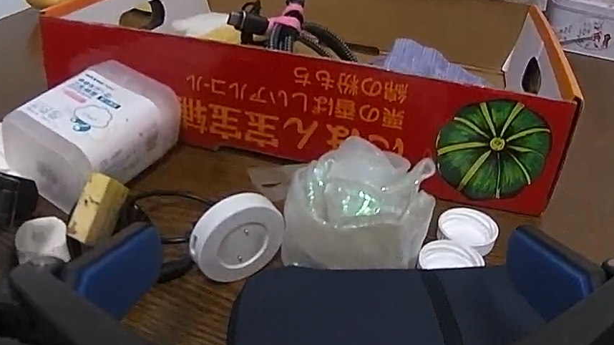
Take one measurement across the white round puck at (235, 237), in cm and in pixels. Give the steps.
Actual size ≈ 4.0 cm
Edge pixels: (197, 267), (275, 206)
Size in pixels = √((275 - 197)² + (267 - 206)²) = 99 px
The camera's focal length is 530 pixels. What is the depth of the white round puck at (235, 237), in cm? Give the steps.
Depth = focal length · actual size / size in pixels = 530 · 4.0 / 99 = 21.4 cm
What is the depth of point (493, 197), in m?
0.27
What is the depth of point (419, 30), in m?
0.48
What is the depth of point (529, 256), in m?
0.12
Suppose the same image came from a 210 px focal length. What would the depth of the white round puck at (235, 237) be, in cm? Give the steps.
Depth = focal length · actual size / size in pixels = 210 · 4.0 / 99 = 8.5 cm
